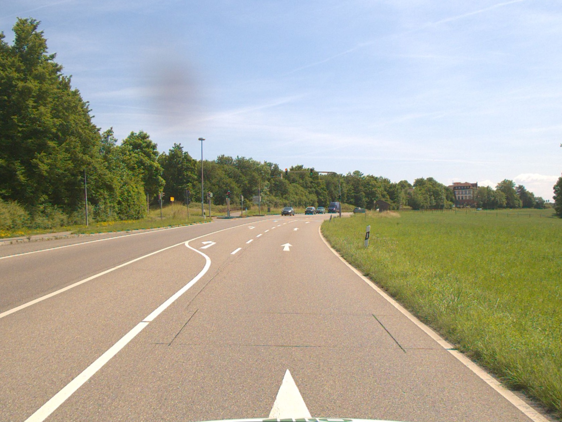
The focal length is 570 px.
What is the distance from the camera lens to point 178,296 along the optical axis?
9875mm

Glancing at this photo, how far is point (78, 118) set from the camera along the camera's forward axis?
39.8 meters

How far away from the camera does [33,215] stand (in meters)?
34.4

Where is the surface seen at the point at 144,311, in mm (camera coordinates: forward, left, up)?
(8316, 2006, -1408)

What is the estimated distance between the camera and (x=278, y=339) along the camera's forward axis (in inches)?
264

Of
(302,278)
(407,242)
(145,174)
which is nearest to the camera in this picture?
(302,278)

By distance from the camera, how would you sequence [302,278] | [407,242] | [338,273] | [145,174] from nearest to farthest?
[302,278] < [338,273] < [407,242] < [145,174]

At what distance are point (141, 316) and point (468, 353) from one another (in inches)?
174

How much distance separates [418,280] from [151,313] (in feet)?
16.6

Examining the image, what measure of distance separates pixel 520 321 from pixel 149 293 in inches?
240

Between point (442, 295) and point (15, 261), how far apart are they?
1175cm

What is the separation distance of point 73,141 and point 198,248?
808 inches

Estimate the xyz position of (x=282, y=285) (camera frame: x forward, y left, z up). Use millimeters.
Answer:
(11538, -22, -1446)

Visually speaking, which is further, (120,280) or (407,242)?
(407,242)

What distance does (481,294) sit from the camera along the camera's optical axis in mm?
9494

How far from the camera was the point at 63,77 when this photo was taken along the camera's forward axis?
3729 centimetres

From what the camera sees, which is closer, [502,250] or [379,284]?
[379,284]

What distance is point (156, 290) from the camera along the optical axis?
10.6m

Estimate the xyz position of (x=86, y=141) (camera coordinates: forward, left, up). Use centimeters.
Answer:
(4174, 1434, 491)

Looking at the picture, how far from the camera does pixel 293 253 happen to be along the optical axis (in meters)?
20.0

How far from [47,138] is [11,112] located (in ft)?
8.38

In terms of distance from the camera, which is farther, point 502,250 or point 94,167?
point 94,167

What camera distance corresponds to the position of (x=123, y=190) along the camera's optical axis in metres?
54.2
